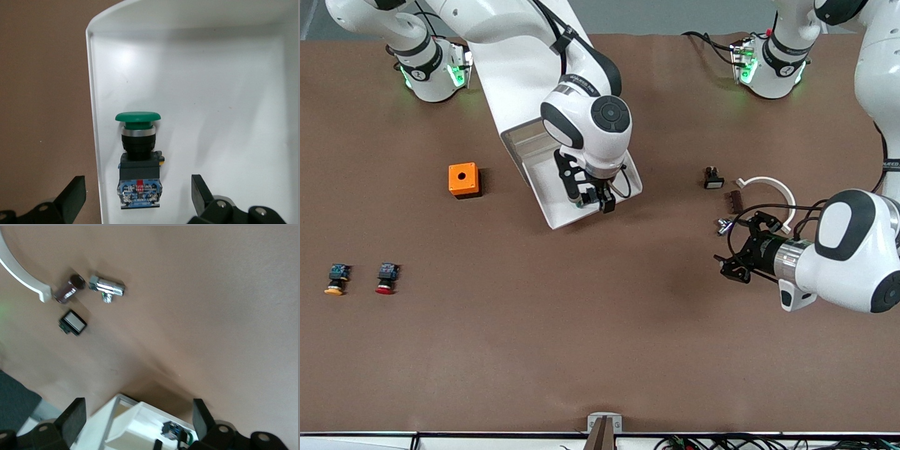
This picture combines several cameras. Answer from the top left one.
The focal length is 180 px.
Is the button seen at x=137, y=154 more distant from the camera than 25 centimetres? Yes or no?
no

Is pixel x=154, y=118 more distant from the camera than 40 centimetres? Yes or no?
no

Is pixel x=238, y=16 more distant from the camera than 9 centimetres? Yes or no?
yes

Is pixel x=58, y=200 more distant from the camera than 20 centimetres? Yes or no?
no

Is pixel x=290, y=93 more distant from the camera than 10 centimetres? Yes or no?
yes

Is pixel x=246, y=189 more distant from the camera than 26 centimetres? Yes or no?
no

